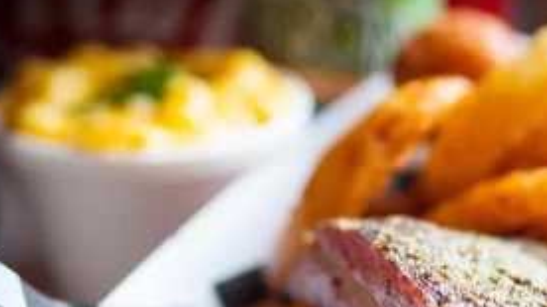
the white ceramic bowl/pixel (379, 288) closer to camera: Pixel (379, 288)
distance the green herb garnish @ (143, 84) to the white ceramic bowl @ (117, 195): 4 cm
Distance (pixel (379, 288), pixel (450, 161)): 7 cm
